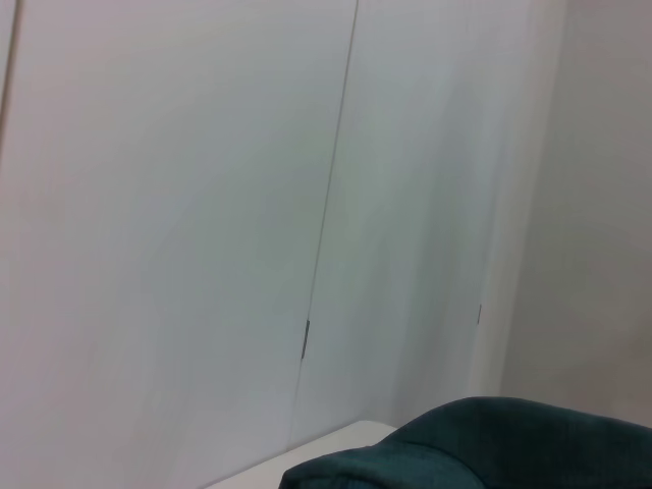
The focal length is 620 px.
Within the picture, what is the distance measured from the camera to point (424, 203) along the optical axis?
92.2cm

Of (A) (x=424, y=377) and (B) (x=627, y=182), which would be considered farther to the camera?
(B) (x=627, y=182)

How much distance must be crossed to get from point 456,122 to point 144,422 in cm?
69.8

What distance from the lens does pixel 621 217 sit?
151.5cm

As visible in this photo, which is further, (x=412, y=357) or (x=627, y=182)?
(x=627, y=182)

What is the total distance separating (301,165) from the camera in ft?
2.008

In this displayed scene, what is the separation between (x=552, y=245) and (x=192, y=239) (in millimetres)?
1306

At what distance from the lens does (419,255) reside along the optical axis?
941 millimetres

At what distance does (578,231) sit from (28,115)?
4.785 feet

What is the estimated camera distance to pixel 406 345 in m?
0.959

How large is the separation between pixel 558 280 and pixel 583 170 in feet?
0.928

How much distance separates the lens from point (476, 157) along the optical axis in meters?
1.110

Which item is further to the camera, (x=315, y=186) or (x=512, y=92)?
(x=512, y=92)

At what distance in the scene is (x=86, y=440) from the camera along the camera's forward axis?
43.5 cm

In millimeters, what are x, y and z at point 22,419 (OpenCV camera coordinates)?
(-183, 106, 388)

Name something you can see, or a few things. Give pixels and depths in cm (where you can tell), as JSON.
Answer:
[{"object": "pale panelled wall", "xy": [204, 204], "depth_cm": 49.9}, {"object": "teal bag", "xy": [488, 449]}]

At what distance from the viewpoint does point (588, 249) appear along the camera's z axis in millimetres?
1551

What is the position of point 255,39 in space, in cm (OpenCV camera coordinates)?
(-5.3, -17.4, 52.0)
